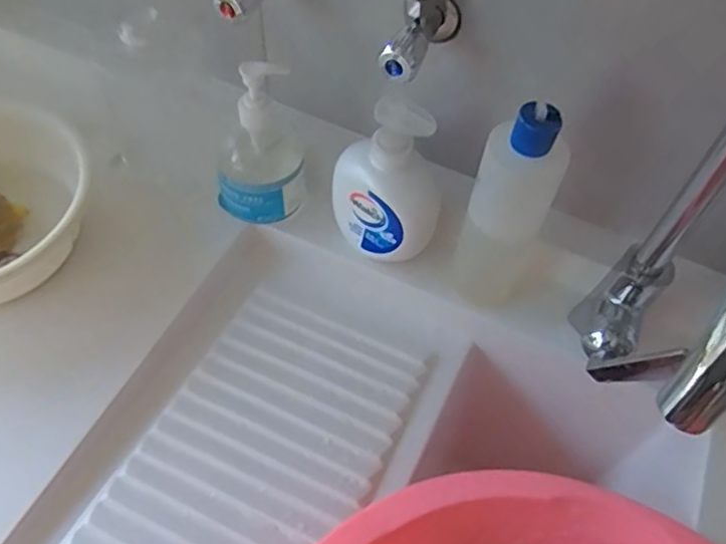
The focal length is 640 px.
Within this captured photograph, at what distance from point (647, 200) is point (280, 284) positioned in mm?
352

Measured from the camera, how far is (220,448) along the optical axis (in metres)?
0.540

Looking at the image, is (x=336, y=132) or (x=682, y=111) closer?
(x=682, y=111)

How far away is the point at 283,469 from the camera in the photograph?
534mm

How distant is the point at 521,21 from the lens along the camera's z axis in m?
0.529

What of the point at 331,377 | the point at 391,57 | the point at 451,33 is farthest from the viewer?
the point at 331,377

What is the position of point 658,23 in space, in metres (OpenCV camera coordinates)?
(0.236, -0.198, 0.507)

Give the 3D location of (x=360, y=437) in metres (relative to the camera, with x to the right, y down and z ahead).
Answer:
(-0.002, 0.144, 0.555)

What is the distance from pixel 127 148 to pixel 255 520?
1.380 feet

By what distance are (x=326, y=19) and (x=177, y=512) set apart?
1.536ft

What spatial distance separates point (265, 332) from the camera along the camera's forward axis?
617 mm

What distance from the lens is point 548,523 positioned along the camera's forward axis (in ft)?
1.596

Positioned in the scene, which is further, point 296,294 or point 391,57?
point 296,294

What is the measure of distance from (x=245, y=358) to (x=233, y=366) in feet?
0.045

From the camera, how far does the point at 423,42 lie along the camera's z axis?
19.89 inches

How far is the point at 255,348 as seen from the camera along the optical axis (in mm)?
603

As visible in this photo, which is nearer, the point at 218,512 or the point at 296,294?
the point at 218,512

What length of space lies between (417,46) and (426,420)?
0.321 m

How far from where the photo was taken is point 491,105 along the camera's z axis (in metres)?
0.574

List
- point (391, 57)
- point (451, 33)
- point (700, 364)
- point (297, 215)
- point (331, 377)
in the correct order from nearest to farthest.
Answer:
point (700, 364) < point (391, 57) < point (451, 33) < point (331, 377) < point (297, 215)

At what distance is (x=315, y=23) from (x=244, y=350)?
1.068ft

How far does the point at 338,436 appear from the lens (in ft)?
1.817

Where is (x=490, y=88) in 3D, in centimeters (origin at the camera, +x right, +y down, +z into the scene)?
(11.3, -16.3, 56.5)
